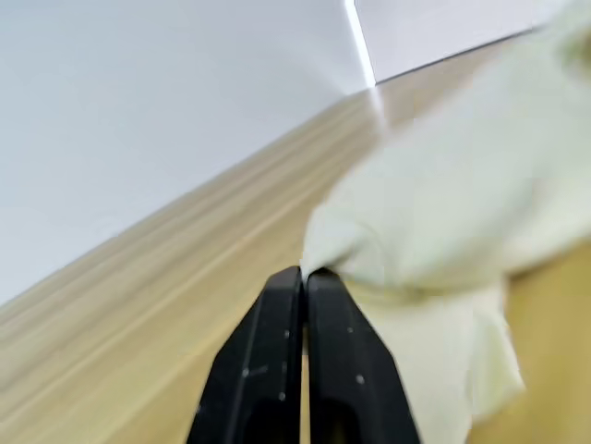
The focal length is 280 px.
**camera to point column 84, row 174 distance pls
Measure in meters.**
Somewhere near 0.538 meters.

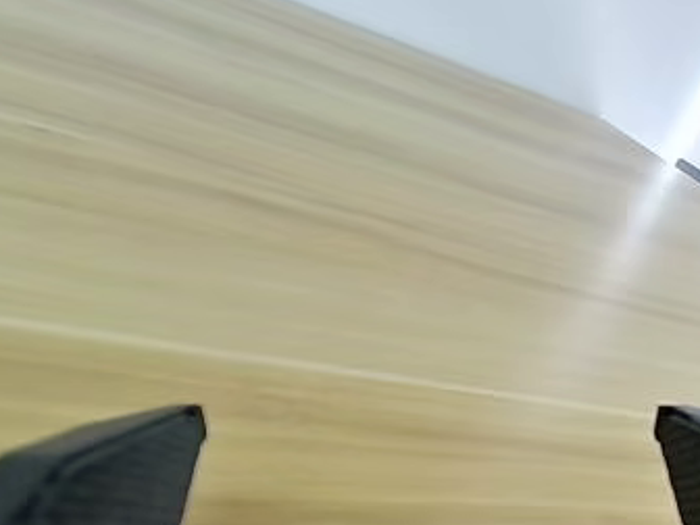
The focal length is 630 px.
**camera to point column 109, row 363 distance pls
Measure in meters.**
Somewhere near 0.153 meters.

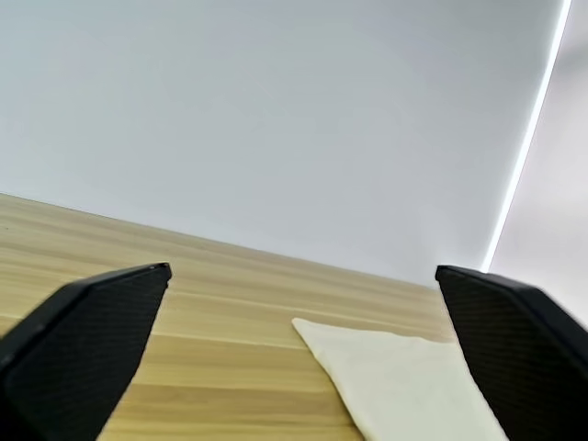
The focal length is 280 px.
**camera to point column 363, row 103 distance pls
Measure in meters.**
Somewhere near 0.637 meters.

